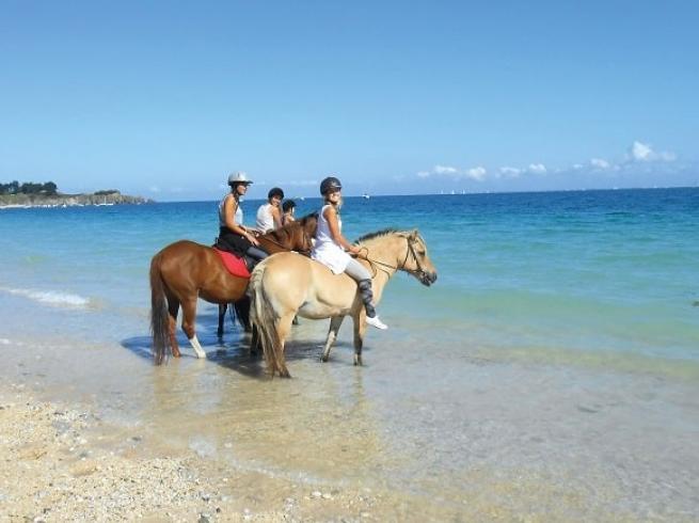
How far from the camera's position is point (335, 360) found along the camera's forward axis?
873 cm

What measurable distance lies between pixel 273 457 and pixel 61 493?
61.7 inches

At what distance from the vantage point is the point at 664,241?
2284cm

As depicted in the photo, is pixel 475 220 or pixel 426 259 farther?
pixel 475 220

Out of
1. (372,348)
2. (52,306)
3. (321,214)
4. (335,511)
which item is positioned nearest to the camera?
(335,511)

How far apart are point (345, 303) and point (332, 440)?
261 centimetres

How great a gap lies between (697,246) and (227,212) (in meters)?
17.6

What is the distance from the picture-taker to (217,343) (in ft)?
32.9

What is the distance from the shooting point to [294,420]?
6168 millimetres

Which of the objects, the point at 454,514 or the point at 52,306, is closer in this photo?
the point at 454,514

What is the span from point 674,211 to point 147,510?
46.9m

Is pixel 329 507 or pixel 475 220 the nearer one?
pixel 329 507

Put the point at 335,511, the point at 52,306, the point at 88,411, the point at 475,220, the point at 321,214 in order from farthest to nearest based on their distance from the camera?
the point at 475,220 → the point at 52,306 → the point at 321,214 → the point at 88,411 → the point at 335,511

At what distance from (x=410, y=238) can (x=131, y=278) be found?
38.1 ft

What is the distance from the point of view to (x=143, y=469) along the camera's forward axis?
4.89 metres

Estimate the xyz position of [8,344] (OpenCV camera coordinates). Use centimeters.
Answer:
(-515, 125, 978)

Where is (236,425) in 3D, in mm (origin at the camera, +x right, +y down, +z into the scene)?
(-1049, 1519, 6016)

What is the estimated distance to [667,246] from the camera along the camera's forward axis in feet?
69.6

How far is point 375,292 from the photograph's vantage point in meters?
8.42

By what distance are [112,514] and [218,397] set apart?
2800 millimetres

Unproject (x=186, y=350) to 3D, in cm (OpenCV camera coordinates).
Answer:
(-238, 130, 944)

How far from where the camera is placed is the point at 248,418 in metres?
6.21

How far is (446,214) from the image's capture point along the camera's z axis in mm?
60750
